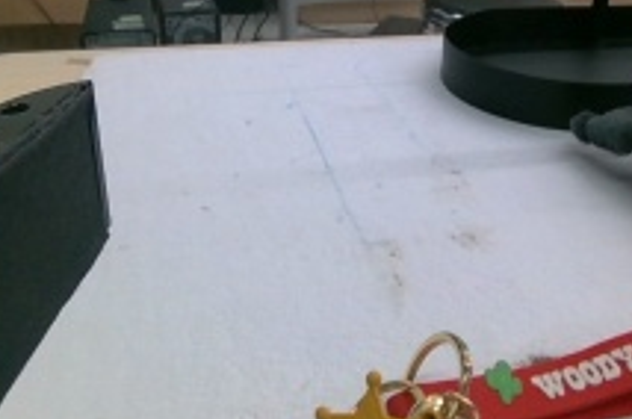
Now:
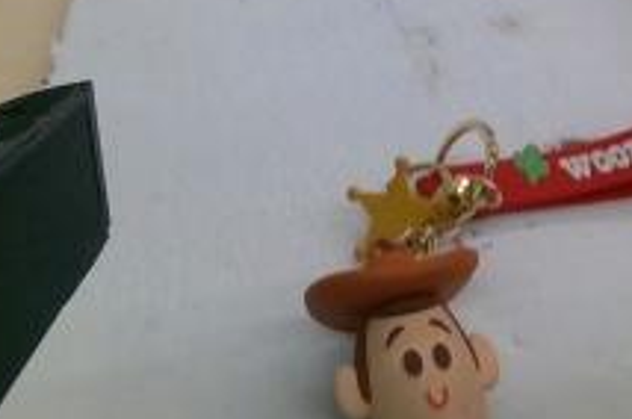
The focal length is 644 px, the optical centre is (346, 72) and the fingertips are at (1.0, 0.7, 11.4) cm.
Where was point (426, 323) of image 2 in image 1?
out of view
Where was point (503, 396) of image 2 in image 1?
out of view
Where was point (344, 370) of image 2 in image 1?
out of view
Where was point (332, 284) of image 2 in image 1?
out of view
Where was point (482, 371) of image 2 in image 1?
out of view
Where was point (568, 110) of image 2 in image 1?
[534, 325]
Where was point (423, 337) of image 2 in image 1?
out of view
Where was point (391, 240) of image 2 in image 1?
out of view
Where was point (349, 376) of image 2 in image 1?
out of view
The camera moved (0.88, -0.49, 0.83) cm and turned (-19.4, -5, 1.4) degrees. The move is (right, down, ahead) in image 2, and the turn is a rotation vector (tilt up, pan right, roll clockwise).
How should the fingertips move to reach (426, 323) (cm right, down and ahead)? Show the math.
Same point in image 1: out of view, so can't triangulate
Estimated depth ≈ 13.6 cm
Right of the camera = (x − centre x) × depth / focal length = (426 − 346) × 13.6 / 644 = 1.7 cm
Down from the camera = (y − centre y) × depth / focal length = (323 − 72) × 13.6 / 644 = 5.3 cm
Offset = (right, down, depth) − fingertips = (1.7, 5.3, 13.6) − (1.0, 0.7, 11.4) = (0.7, 4.6, 2.2) cm
Would the fingertips close on that exact spot? no
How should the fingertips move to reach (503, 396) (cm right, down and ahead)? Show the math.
Same point in image 1: out of view, so can't triangulate
Estimated depth ≈ 14.8 cm
Right of the camera = (x − centre x) × depth / focal length = (503 − 346) × 14.8 / 644 = 3.6 cm
Down from the camera = (y − centre y) × depth / focal length = (396 − 72) × 14.8 / 644 = 7.4 cm
Offset = (right, down, depth) − fingertips = (3.6, 7.4, 14.8) − (1.0, 0.7, 11.4) = (2.6, 6.7, 3.4) cm
Would the fingertips close on that exact spot? no
